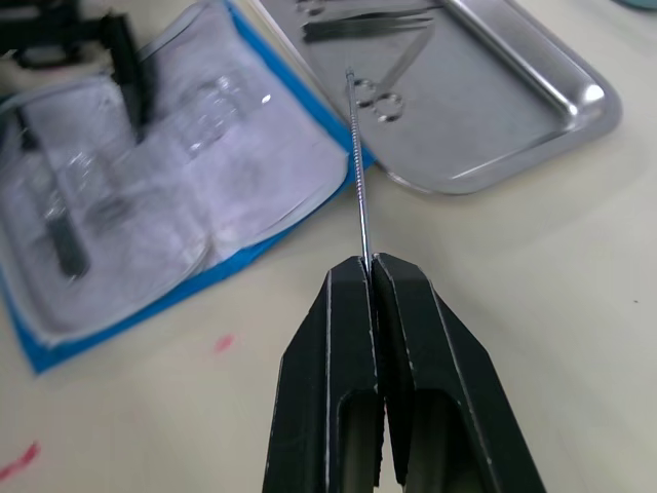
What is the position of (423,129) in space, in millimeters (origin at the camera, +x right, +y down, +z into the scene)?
(62, -72, 260)

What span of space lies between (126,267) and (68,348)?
41 mm

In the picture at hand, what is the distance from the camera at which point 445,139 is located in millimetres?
259

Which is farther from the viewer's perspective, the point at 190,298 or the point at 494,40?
the point at 494,40

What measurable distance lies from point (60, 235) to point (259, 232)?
0.095 m

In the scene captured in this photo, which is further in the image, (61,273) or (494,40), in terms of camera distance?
(494,40)

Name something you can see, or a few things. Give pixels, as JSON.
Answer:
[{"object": "thin probe", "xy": [358, 165]}]

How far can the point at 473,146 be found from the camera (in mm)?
259

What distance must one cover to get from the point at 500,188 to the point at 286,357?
216 mm

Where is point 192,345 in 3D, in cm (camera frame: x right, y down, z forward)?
(-6.0, 4.6, 18.0)

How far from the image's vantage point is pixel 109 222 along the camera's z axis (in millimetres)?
199

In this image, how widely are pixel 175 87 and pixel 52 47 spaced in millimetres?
79

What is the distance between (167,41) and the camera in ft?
0.815

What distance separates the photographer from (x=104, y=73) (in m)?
0.248

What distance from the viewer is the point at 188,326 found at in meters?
0.184

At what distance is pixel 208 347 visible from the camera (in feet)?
0.593

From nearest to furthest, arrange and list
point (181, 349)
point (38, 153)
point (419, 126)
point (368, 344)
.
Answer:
point (368, 344) → point (181, 349) → point (38, 153) → point (419, 126)

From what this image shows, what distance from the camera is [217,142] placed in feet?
0.737
